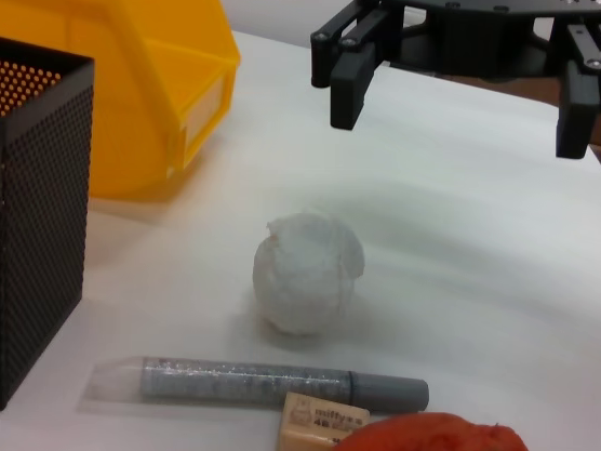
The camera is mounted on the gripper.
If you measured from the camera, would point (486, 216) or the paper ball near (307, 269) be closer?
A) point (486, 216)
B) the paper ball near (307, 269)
B)
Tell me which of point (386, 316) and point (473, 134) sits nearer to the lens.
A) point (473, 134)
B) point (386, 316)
B)
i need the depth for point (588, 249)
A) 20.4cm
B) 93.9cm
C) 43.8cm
C)
